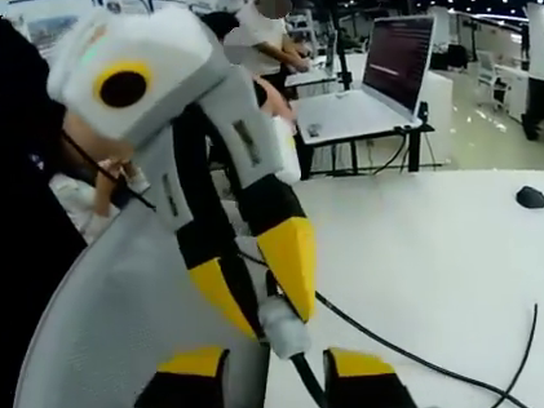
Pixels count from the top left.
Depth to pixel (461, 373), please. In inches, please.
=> Roughly 9.0 in.
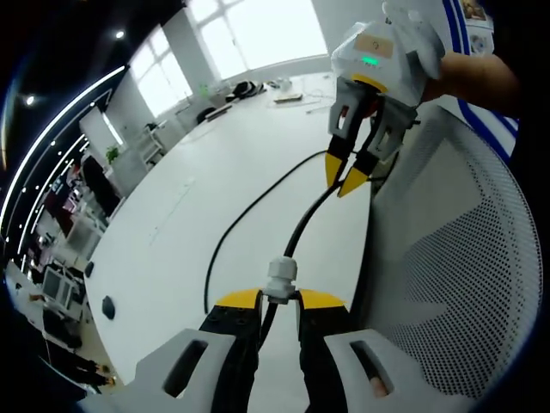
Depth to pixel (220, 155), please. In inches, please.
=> Roughly 26.8 in.
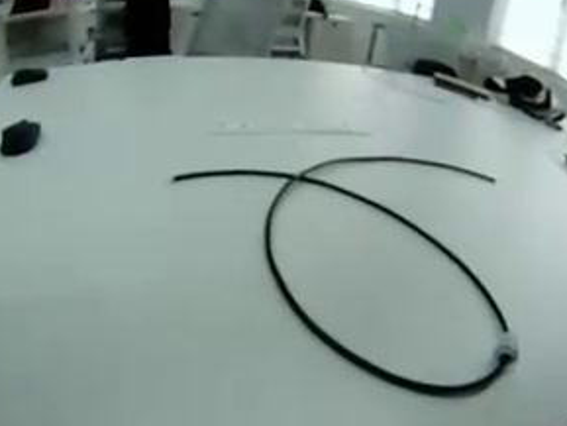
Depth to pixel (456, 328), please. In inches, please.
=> Roughly 13.6 in.
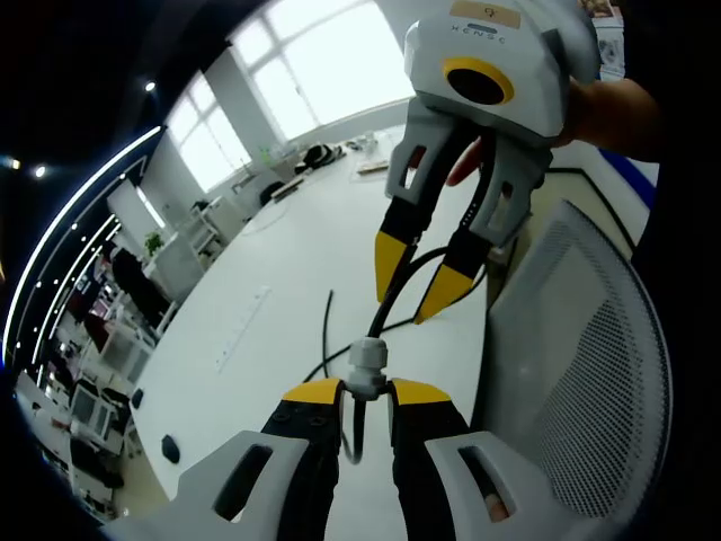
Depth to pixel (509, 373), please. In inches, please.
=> Roughly 10.1 in.
